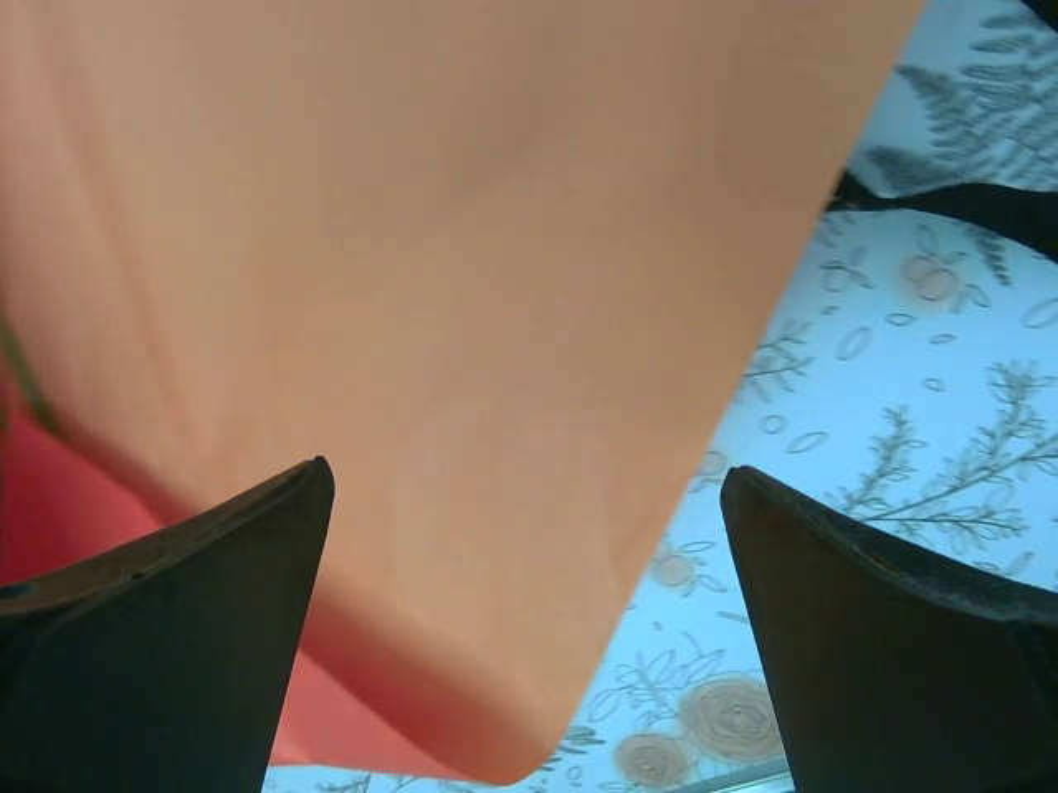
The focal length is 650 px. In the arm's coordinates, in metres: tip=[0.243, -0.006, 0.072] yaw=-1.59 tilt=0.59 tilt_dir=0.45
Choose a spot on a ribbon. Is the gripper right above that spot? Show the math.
Ribbon: at (967, 205)
Spot straight below the gripper: (586, 389)
Gap right in the picture ≈ 0.096 m
Gap up in the picture ≈ 0.059 m
Picture right, in the arm's axes = (cos(yaw), sin(yaw)) = (cos(-1.59), sin(-1.59)) = (-0.019, -1.000)
Picture up, in the arm's axes = (-sin(yaw), cos(yaw)) = (1.000, -0.019)
Move = gap right × picture right + gap up × picture up = 0.096 × (-0.019, -1.000) + 0.059 × (1.000, -0.019) = (0.057, -0.097) m
Target = tip + move = (0.243, -0.006) + (0.057, -0.097) = (0.300, -0.103) m
Length of the move = √(0.057² + (-0.097)²) = 0.113 m
Lined up (within 0.02 m)? 0.113 ≥ 0.02, so no
